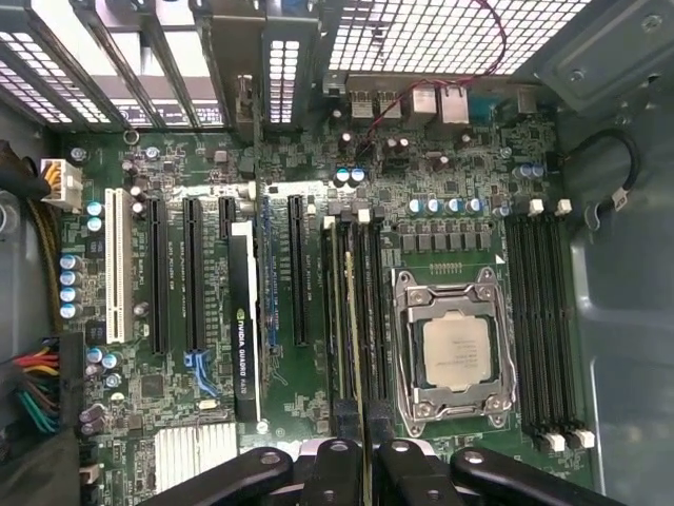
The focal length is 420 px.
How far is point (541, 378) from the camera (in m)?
0.27
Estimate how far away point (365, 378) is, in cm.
25.3
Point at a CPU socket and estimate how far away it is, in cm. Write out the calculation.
Pixel: (455, 353)
Endpoints: (393, 354), (508, 344)
Size in the image = √((508 - 393)² + (354 - 344)²) = 115 px
Real size ≈ 7.7 cm
Depth = focal length · real size / size in the image = 420 · 7.7 / 115 = 28.1 cm
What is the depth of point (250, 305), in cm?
18.2
